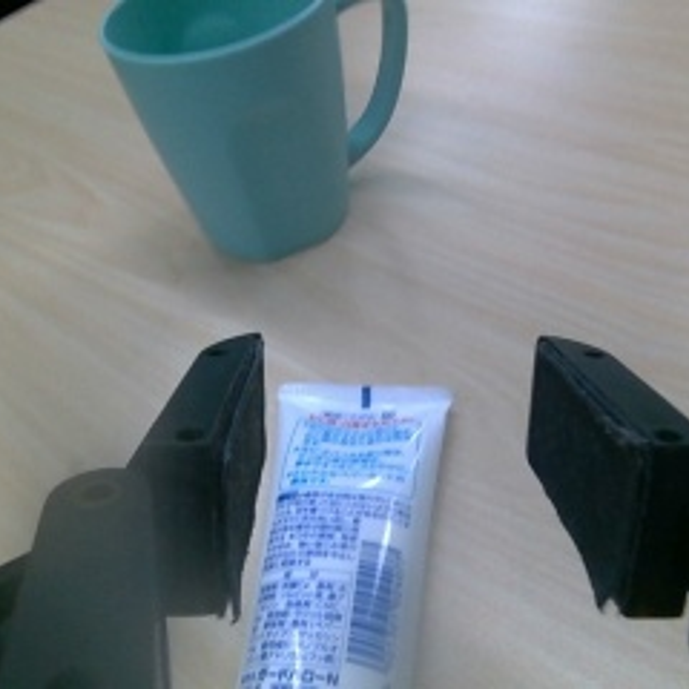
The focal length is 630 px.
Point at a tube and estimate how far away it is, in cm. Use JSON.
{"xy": [345, 546], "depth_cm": 16.8}
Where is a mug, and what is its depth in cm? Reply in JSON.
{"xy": [254, 122], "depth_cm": 21.9}
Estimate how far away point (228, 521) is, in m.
0.076
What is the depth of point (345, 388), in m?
0.224
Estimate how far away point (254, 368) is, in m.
0.097
